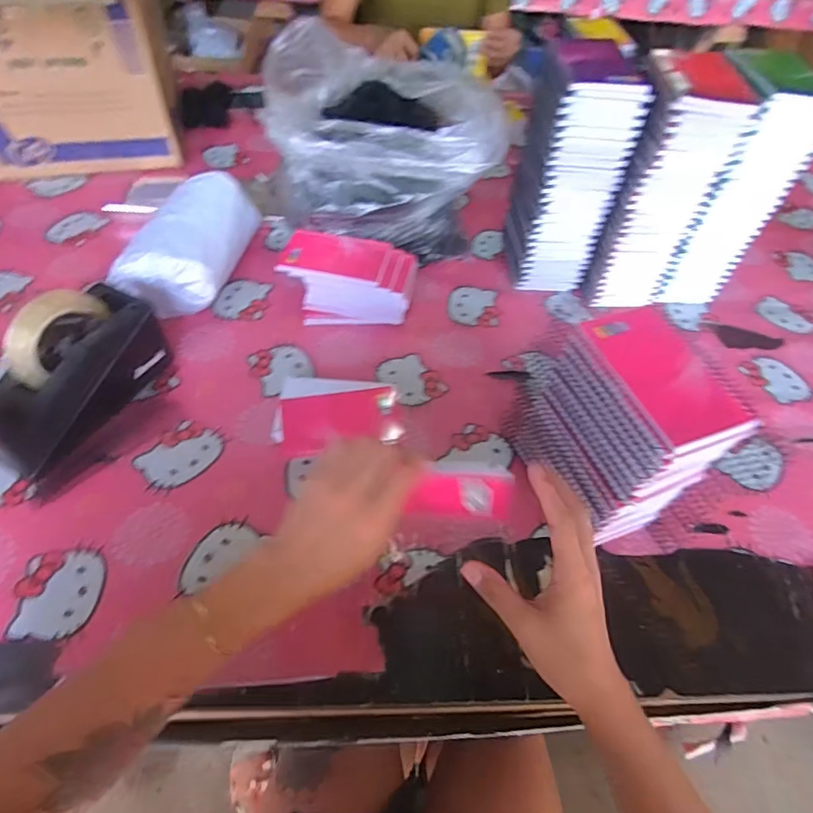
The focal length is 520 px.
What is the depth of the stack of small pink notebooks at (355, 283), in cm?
67.7
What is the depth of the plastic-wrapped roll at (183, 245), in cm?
67.4
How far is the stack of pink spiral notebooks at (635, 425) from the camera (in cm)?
48.3
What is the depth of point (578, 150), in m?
0.61
